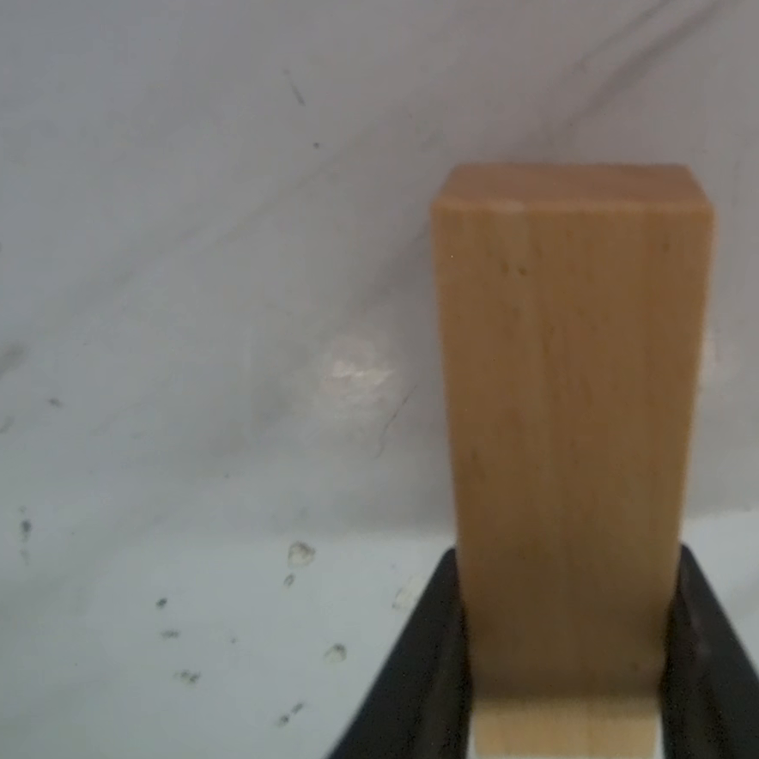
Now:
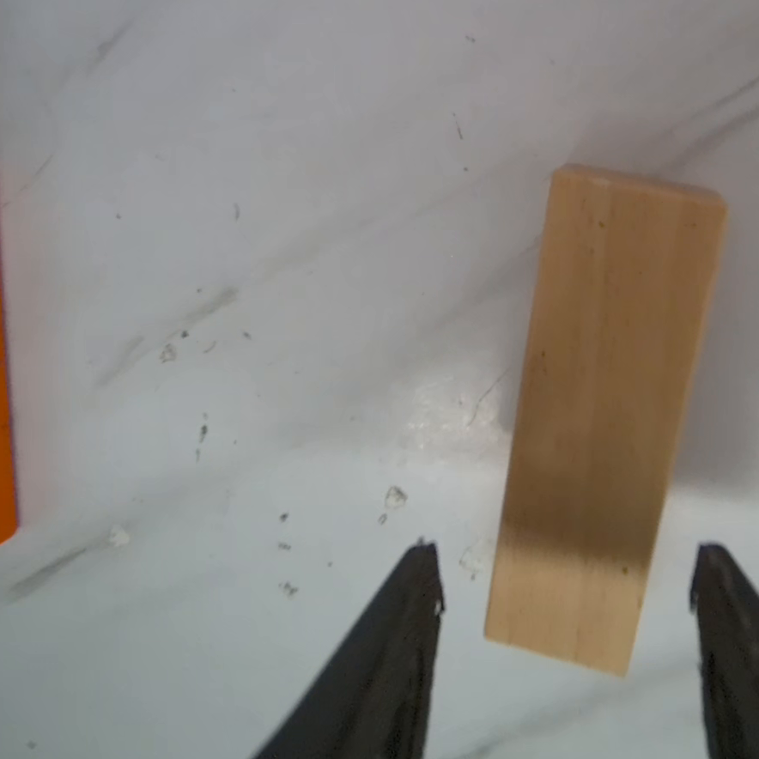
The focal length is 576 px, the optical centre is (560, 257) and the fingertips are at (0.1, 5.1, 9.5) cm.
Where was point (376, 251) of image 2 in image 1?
[212, 269]
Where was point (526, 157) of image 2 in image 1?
[398, 119]
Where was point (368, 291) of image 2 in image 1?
[212, 320]
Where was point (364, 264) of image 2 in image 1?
[198, 286]
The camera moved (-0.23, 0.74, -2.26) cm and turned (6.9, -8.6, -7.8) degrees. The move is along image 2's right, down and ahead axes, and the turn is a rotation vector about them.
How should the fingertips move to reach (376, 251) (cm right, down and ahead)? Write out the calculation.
In image 1: (212, 269)
Lens distortion: small
With the camera's turn undone = (212, 269) rotated by (-6.9, 8.6, 7.8) degrees = (316, 297)
Shift in x = 316 − 376 = -60 px
Pixels from centre = 316 − 560 = -244 px
Depth = (focal length × move right − pixels from centre × move ahead) ÷ shift = (576 × (-0.23) − (-244) × (-2.26)) ÷ (-60) = (-132.48 − 551.44) ÷ (-60) = -683.92 ÷ (-60) = 11.4 cm
Right of the camera = (x − centre x) × depth ÷ focal length = (376 − 560) × 11.4 ÷ 576 = -3.6 cm
Down from the camera = (y − centre y) × depth ÷ focal length = (251 − 257) × 11.4 ÷ 576 = -0.1 cm
From the fingertips = (right, down, depth) − fingertips = (-3.6, -0.1, 11.4) − (0.1, 5.1, 9.5) = (-3.7, -5.2, 1.9) cm
Is that point where the fingertips would close? no
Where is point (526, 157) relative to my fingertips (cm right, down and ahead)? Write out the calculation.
In image 1: (398, 119)
Lens distortion: small
With the camera's turn undone = (398, 119) rotated by (-6.9, 8.6, 7.8) degrees = (505, 179)
Shift in y = 179 − 157 = 22 px
Pixels from centre = 179 − 257 = -78 px
Depth = (focal length × move down − pixels from centre × move ahead) ÷ shift = (576 × 0.74 − (-78) × (-2.26)) ÷ 22 = (426.24 − 176.28) ÷ 22 = 249.96 ÷ 22 = 11.4 cm
Right of the camera ≈ -0.7 cm
Down from the camera ≈ -1.8 cm
From the fingertips = (right, down, depth) − fingertips = (-0.7, -1.8, 11.4) − (0.1, 5.1, 9.5) = (-0.8, -6.9, 1.9) cm
Is that point where the fingertips would close? no
